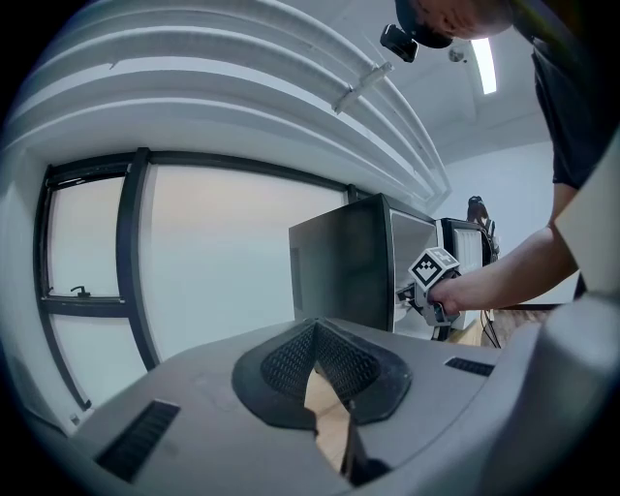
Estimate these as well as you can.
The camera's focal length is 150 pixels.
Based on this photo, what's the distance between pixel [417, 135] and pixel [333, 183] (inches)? 33.2 in
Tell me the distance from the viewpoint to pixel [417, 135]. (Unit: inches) 34.0 in
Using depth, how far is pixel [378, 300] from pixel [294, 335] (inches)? 7.3 in
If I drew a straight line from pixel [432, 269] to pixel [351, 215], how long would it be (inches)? 8.1 in
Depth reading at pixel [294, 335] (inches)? 3.3 in
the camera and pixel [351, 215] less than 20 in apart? yes
